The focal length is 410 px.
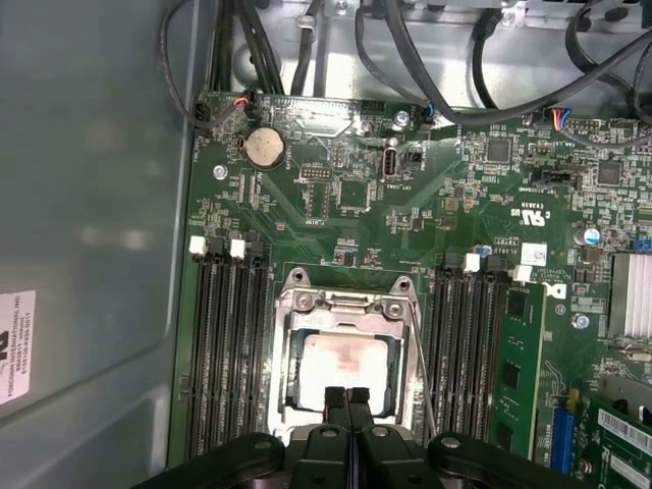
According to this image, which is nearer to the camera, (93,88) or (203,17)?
(93,88)

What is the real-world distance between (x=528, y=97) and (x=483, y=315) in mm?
125

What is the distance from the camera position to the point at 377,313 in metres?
0.21

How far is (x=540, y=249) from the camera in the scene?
0.21 metres

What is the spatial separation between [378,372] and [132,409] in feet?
0.38

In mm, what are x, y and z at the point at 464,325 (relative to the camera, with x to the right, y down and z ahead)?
(73, 39, 208)

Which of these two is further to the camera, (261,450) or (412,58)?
(412,58)

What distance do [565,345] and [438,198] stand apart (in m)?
0.10

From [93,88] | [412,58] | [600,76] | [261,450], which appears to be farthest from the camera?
[600,76]

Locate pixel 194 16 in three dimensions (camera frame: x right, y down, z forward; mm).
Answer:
(-68, -121, 209)

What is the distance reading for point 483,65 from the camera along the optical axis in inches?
8.84

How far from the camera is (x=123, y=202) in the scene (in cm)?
16.0

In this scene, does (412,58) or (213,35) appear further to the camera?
(213,35)

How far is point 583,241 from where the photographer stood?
205 millimetres

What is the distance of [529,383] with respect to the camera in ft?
0.59

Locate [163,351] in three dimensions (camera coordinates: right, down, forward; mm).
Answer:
(-82, 53, 206)

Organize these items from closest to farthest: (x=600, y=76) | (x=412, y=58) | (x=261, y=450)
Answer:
1. (x=261, y=450)
2. (x=412, y=58)
3. (x=600, y=76)

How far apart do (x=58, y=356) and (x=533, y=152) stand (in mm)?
228

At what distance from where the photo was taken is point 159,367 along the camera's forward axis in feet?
0.67

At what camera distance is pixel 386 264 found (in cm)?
21.3

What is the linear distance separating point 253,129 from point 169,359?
0.13m

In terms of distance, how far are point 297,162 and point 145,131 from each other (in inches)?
3.01

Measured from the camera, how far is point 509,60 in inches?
8.85
